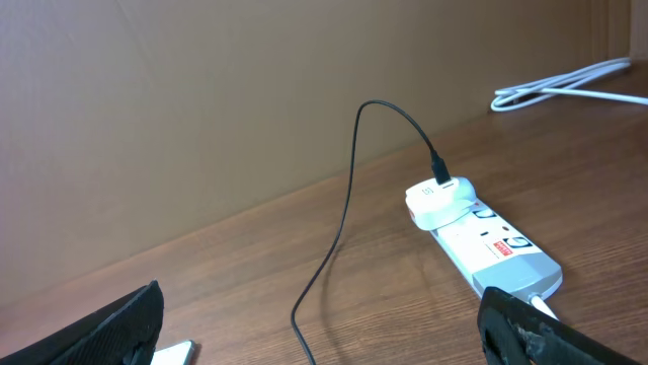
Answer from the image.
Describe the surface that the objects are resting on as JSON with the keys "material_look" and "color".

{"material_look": "wood", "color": "brown"}

Tell me how far into the scene the spot at <552, 60> sits, measured from the camera. No need to be exact. Spell it out.

Fifty-seven centimetres.

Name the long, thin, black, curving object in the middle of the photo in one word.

cable

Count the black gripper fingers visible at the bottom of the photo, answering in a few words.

Two gripper fingers

